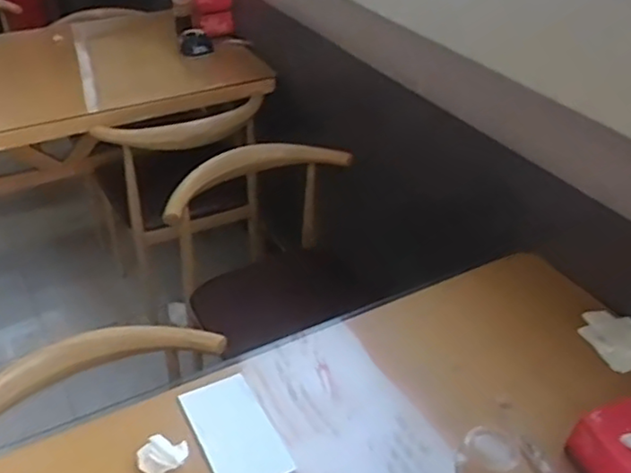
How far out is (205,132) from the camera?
155.2 centimetres

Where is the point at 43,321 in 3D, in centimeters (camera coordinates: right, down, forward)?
(-84.0, 26.2, 198.7)

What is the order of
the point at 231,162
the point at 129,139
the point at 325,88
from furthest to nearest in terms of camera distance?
the point at 325,88
the point at 129,139
the point at 231,162

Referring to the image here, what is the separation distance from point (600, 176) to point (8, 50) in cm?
215.8

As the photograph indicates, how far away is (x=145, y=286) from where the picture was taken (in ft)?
6.383

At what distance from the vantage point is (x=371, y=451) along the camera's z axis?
1.813 metres

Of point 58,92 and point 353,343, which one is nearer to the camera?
point 353,343

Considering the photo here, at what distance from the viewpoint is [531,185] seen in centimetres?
113.2

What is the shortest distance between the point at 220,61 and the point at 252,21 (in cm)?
14.3

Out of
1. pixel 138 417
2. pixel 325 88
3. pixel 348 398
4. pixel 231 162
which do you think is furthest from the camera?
pixel 348 398

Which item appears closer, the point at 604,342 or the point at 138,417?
the point at 138,417

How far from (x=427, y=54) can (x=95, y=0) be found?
5.441 feet

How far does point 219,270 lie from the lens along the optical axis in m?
2.009

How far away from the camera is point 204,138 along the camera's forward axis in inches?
61.86

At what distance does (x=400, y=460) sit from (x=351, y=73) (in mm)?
991

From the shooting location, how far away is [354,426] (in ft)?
6.150

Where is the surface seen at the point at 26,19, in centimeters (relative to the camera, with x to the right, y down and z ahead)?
(-101.7, -76.5, 226.3)

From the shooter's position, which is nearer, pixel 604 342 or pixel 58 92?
pixel 604 342

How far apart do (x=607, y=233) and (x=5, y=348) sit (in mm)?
1711

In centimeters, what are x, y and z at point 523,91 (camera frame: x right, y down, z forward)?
(33.9, -23.6, 108.4)

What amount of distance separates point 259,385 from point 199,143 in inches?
41.51

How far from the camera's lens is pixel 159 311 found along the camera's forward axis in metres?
1.925

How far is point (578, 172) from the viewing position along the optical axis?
110.7 centimetres
